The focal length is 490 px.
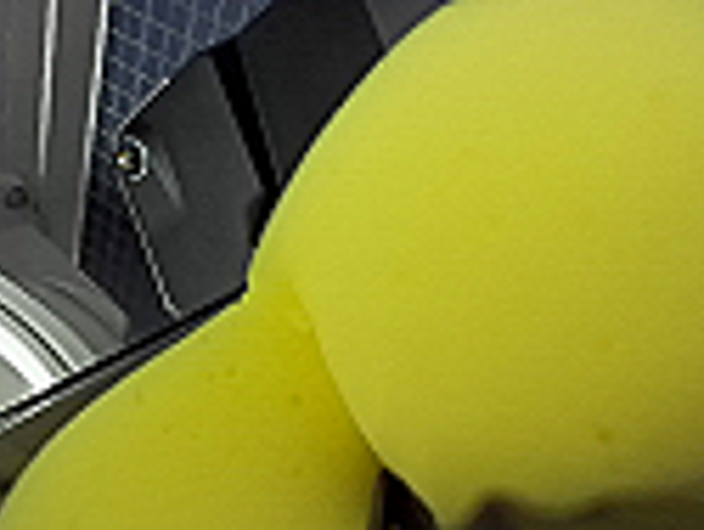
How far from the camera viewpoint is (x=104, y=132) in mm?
1035

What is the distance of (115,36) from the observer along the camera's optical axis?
3.112ft

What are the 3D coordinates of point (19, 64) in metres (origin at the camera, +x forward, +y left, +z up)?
(0.930, 0.640, 0.385)

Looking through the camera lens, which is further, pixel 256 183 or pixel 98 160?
pixel 98 160

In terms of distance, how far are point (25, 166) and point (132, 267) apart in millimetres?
291

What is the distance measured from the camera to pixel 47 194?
3.387ft

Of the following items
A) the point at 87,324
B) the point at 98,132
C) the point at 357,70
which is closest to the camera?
the point at 357,70

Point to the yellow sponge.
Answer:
[543,267]

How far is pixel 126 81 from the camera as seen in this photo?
969 mm

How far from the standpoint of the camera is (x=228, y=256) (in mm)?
611

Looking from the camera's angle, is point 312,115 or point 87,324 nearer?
point 312,115

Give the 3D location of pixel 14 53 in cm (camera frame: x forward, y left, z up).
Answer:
(92.1, 64.4, 40.3)

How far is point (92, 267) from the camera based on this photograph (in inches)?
45.80

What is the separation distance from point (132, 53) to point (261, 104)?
0.519 metres

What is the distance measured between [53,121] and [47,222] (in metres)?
0.221

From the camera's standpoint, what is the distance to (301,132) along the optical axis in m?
0.559

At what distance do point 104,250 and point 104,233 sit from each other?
0.043m

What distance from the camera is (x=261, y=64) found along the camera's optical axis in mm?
586
